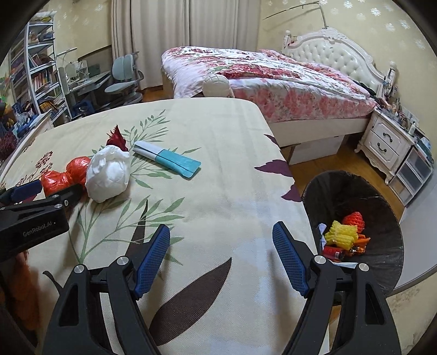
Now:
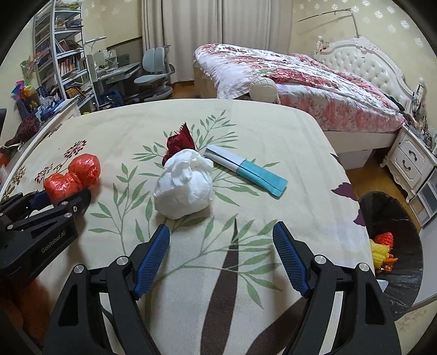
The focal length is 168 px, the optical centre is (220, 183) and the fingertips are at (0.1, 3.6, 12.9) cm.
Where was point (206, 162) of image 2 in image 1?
[122, 154]
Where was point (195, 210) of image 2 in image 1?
[115, 194]
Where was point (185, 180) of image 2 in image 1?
[100, 168]
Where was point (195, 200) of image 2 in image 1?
[110, 184]
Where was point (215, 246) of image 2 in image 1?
[127, 223]
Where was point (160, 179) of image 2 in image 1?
[87, 170]
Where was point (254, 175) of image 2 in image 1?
[169, 161]
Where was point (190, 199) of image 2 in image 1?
[106, 183]
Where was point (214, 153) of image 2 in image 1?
[139, 147]
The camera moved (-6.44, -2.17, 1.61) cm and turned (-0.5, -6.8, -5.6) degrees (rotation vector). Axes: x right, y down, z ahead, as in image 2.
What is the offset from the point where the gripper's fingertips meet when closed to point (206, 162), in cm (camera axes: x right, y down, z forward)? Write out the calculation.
In image 1: (122, 154)
Lens distortion: too large to triangulate
Depth by eye ≈ 12.6 cm
Right of the camera = (x - centre x) * depth / focal length = (206 - 220) * 12.6 / 168 = -1.1 cm
Down from the camera = (y - centre y) * depth / focal length = (162 - 183) * 12.6 / 168 = -1.6 cm
From the fingertips = (right, down, depth) - fingertips = (-1.1, -1.6, 12.6) - (0.1, 3.6, 12.9) = (-1.2, -5.2, -0.3) cm
Between the fingers? no
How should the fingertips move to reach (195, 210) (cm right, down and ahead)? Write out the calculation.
In image 1: (115, 194)
Lens distortion: too large to triangulate
Depth by eye ≈ 12.9 cm
Right of the camera = (x - centre x) * depth / focal length = (195 - 220) * 12.9 / 168 = -1.9 cm
Down from the camera = (y - centre y) * depth / focal length = (210 - 183) * 12.9 / 168 = 2.1 cm
From the fingertips = (right, down, depth) - fingertips = (-1.9, 2.1, 12.9) - (0.1, 3.6, 12.9) = (-2.0, -1.5, 0.0) cm
Between the fingers? maybe
